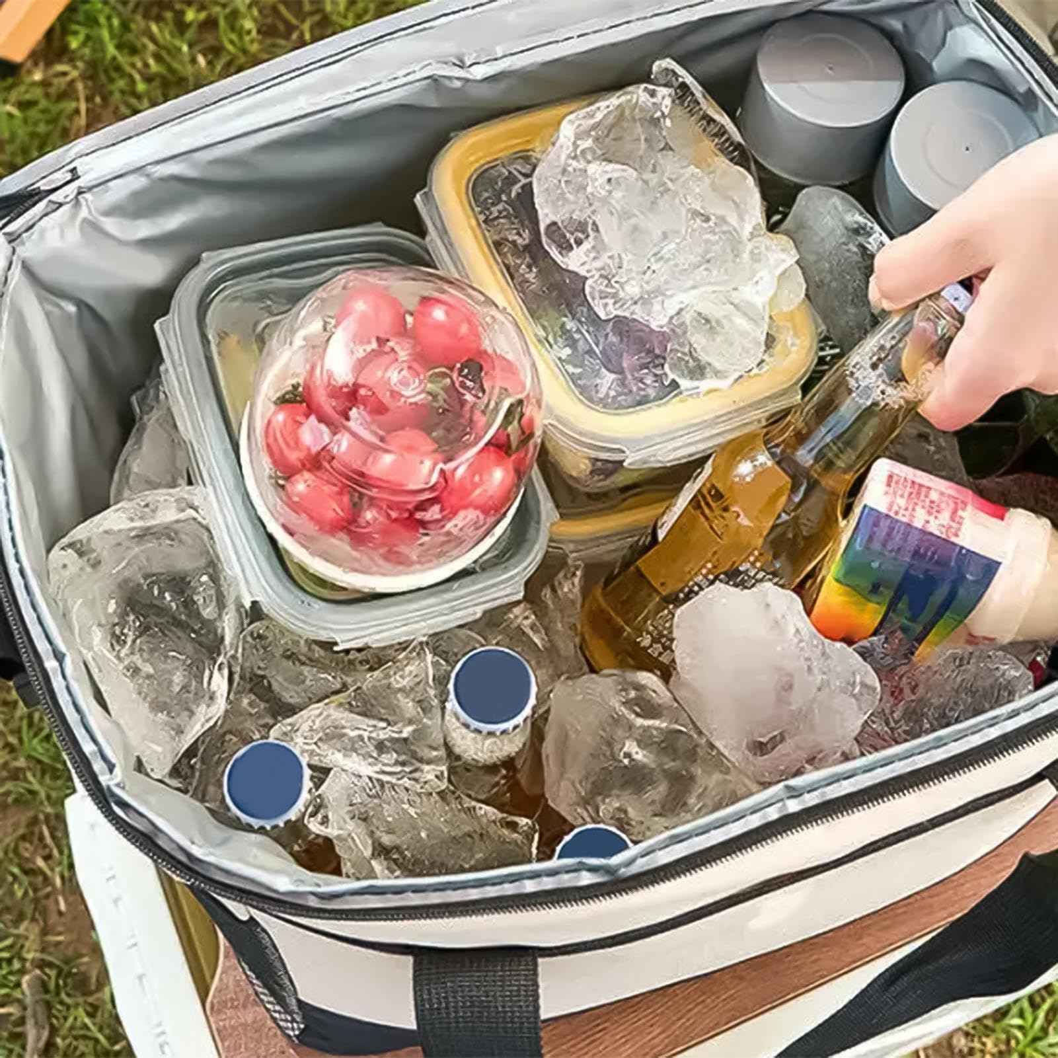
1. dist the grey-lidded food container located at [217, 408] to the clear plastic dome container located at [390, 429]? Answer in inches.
3.4
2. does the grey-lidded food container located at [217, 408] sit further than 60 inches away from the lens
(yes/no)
No.
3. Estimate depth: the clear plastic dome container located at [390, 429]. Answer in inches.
36.0
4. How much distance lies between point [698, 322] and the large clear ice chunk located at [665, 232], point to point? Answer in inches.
1.6
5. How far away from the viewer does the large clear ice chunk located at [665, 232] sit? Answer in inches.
38.5
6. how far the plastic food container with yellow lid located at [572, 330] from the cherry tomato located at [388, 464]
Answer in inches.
4.5
